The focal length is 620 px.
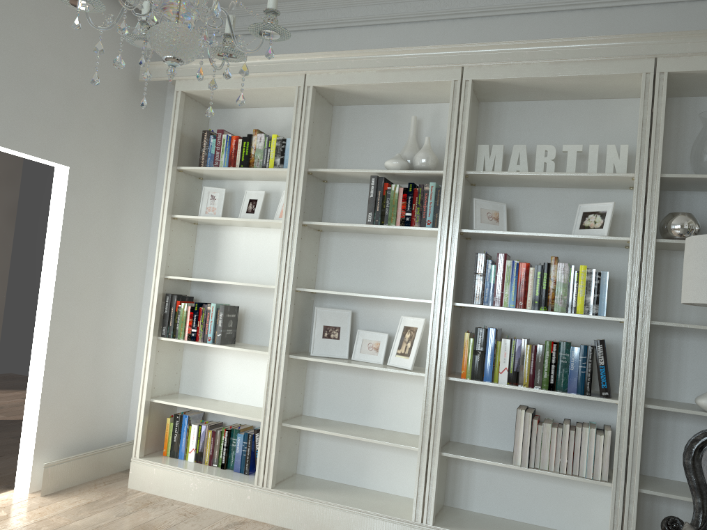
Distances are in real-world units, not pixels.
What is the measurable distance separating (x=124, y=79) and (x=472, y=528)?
3.58 meters

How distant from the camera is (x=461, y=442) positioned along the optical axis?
3.64 metres

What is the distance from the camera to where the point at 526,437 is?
3202 mm

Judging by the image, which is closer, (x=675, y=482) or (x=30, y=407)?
(x=675, y=482)

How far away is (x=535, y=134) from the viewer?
144 inches

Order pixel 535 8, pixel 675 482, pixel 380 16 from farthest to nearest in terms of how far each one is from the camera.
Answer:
pixel 380 16 > pixel 535 8 > pixel 675 482

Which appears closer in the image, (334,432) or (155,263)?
(334,432)

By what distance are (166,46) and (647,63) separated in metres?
2.47

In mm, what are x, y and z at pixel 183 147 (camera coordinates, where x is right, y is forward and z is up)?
(-1165, 4226, 805)

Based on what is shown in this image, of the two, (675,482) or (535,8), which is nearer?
(675,482)

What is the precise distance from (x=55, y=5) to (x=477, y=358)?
3191 mm

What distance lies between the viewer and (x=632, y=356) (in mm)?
3012

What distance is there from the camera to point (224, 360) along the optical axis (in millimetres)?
4264

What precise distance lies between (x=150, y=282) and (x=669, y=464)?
3.52 metres

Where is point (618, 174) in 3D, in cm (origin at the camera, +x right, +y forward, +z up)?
(135, 315, 46)

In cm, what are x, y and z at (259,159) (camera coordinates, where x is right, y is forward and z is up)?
(-62, 406, 69)

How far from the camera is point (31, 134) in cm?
357

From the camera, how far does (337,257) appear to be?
4.03m

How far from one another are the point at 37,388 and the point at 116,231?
1.13 m

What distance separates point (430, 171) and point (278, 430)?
1.76m

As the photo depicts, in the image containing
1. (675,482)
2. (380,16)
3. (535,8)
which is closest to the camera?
(675,482)

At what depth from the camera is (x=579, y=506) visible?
339cm

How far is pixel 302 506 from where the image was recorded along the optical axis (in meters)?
3.55
